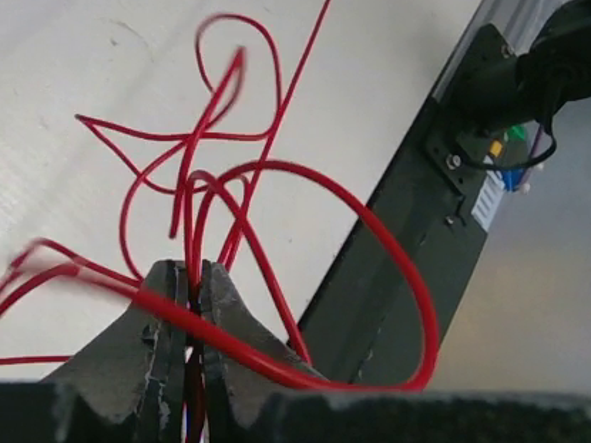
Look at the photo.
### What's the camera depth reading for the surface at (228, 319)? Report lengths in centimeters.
10.4 cm.

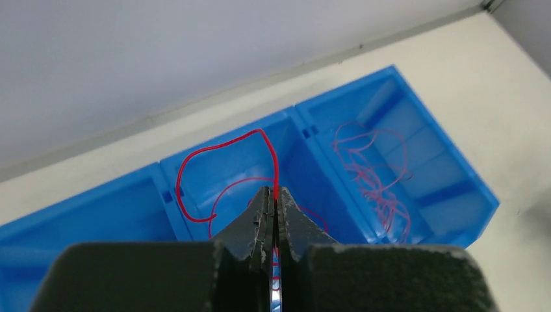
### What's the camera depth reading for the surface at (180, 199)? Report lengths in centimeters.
26.0 cm.

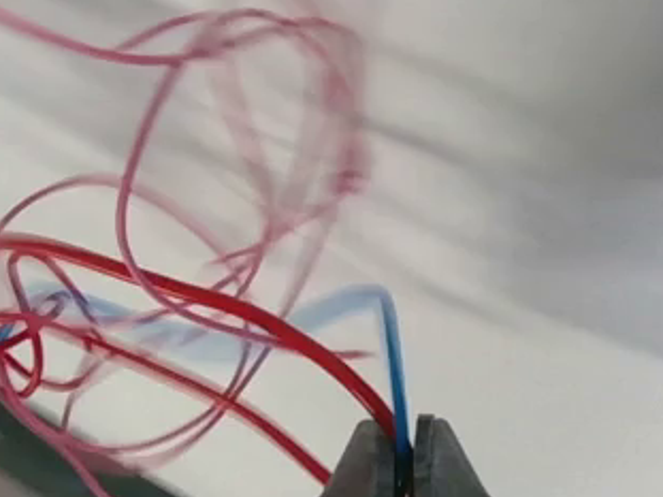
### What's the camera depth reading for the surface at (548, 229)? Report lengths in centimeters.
15.9 cm.

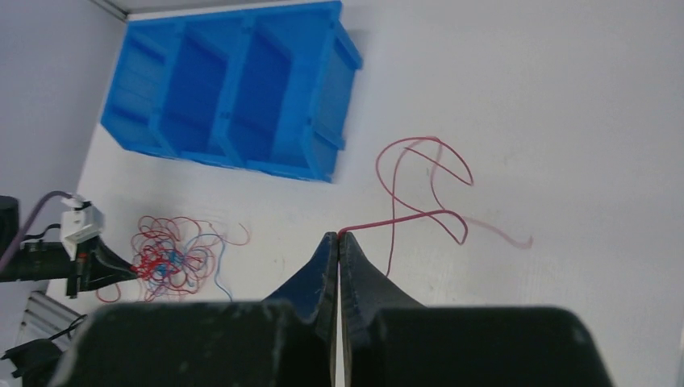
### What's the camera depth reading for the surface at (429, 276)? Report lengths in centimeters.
47.0 cm.

